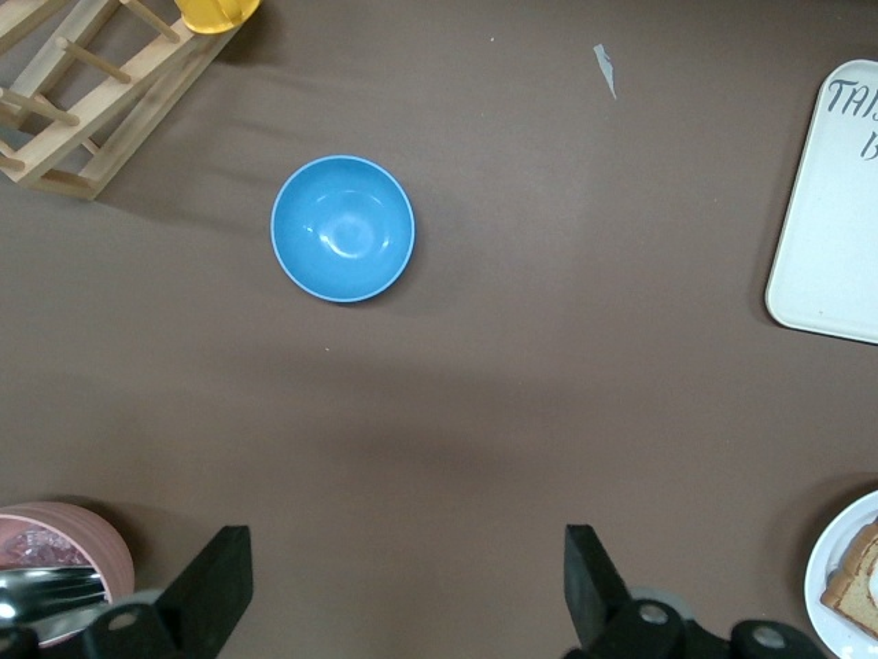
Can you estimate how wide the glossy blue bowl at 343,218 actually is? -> Best guess: 13.5 cm.
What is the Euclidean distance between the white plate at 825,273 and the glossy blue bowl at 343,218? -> roughly 49.6 cm
